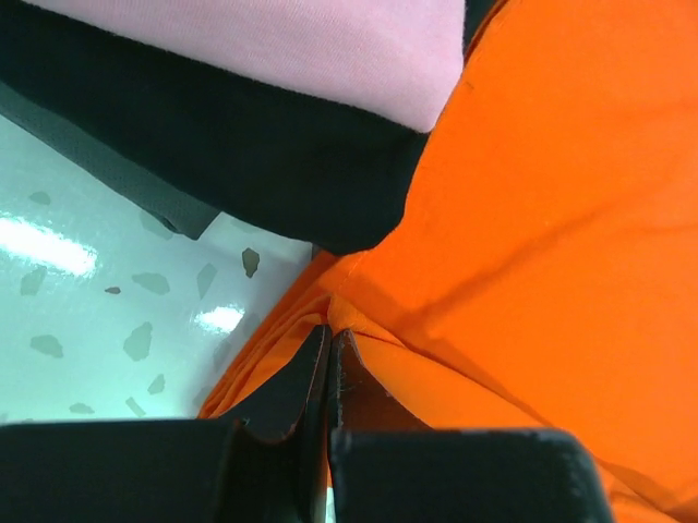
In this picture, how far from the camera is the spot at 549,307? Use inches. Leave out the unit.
9.6
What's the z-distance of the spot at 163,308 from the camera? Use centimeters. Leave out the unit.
16.9
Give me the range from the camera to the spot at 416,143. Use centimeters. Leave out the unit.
13.3
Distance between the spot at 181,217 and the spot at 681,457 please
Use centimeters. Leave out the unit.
42.7
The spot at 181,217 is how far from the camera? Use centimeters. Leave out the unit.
14.9
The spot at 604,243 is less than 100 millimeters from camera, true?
no
